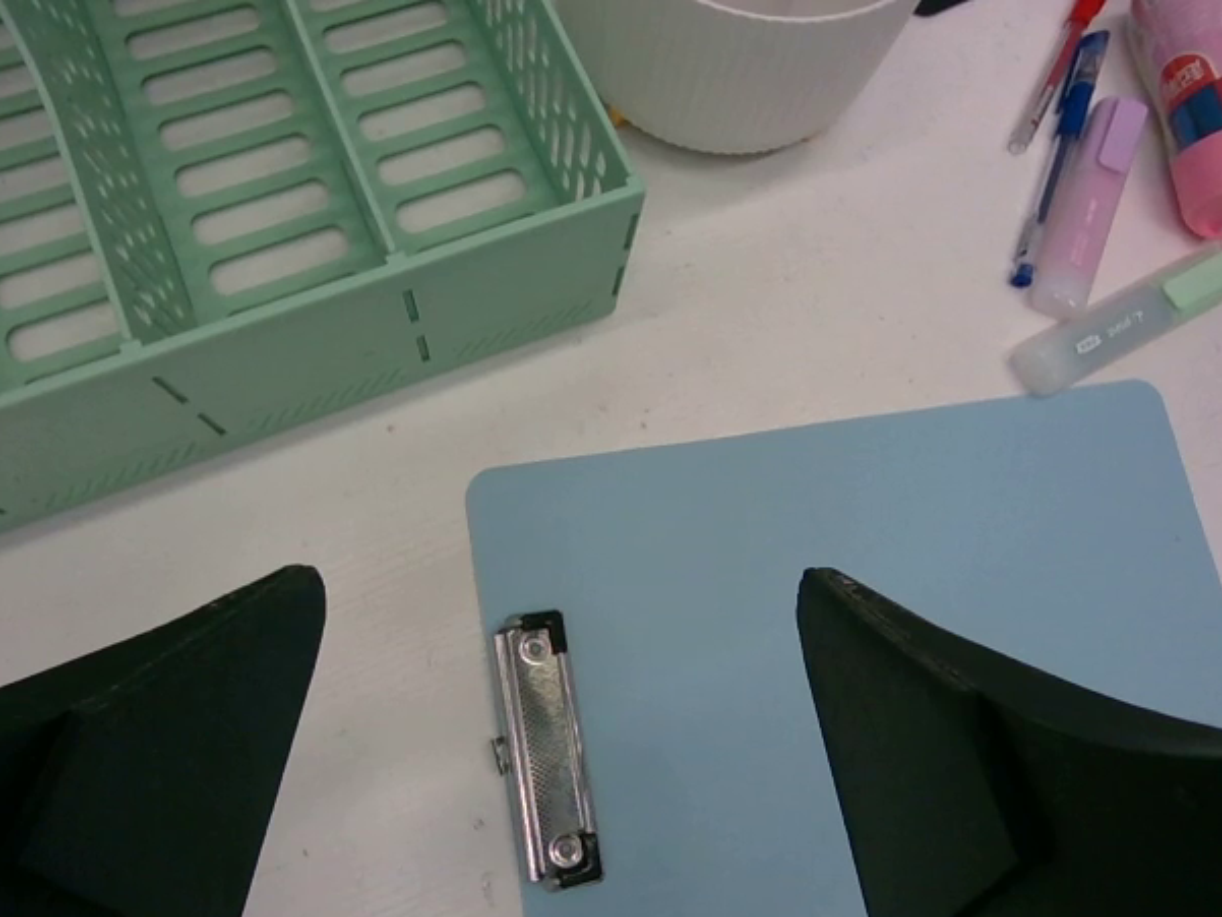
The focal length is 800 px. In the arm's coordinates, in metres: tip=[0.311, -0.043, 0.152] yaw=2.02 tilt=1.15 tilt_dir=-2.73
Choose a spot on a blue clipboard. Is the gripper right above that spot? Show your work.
Blue clipboard: pixel (1027, 523)
Where the gripper would land: (540, 649)
Offset right in the picture ≈ 0.204 m
Offset up in the picture ≈ 0.053 m
Picture right, in the arm's axes = (cos(yaw), sin(yaw)) = (cos(2.02), sin(2.02)) = (-0.434, 0.901)
Picture up, in the arm's axes = (-sin(yaw), cos(yaw)) = (-0.901, -0.434)
Move = offset right × picture right + offset up × picture up = 0.204 × (-0.434, 0.901) + 0.053 × (-0.901, -0.434) = (-0.136, 0.161) m
Goal = tip + move = (0.311, -0.043) + (-0.136, 0.161) = (0.175, 0.118) m
Length of the move = √((-0.136)² + 0.161²) = 0.211 m
Lined up (within 0.02 m)? 0.211 ≥ 0.02, so no
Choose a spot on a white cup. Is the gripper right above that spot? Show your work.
White cup: pixel (720, 76)
Where the gripper would land: (540, 649)
Offset right in the picture ≈ 0.062 m
Offset up in the picture ≈ 0.203 m
Picture right, in the arm's axes = (cos(yaw), sin(yaw)) = (cos(2.02), sin(2.02)) = (-0.434, 0.901)
Picture up, in the arm's axes = (-sin(yaw), cos(yaw)) = (-0.901, -0.434)
Move = offset right × picture right + offset up × picture up = 0.062 × (-0.434, 0.901) + 0.203 × (-0.901, -0.434) = (-0.210, -0.032) m
Goal = tip + move = (0.311, -0.043) + (-0.210, -0.032) = (0.101, -0.075) m
Length of the move = √((-0.210)² + (-0.032)²) = 0.212 m
Lined up (within 0.02 m)? 0.212 ≥ 0.02, so no
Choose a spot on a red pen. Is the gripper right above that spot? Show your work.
Red pen: pixel (1064, 41)
Where the gripper would land: (540, 649)
Offset right in the picture ≈ 0.252 m
Offset up in the picture ≈ 0.293 m
Picture right, in the arm's axes = (cos(yaw), sin(yaw)) = (cos(2.02), sin(2.02)) = (-0.434, 0.901)
Picture up, in the arm's axes = (-sin(yaw), cos(yaw)) = (-0.901, -0.434)
Move = offset right × picture right + offset up × picture up = 0.252 × (-0.434, 0.901) + 0.293 × (-0.901, -0.434) = (-0.373, 0.100) m
Goal = tip + move = (0.311, -0.043) + (-0.373, 0.100) = (-0.062, 0.057) m
Length of the move = √((-0.373)² + 0.100²) = 0.386 m
Lined up (within 0.02 m)? 0.386 ≥ 0.02, so no
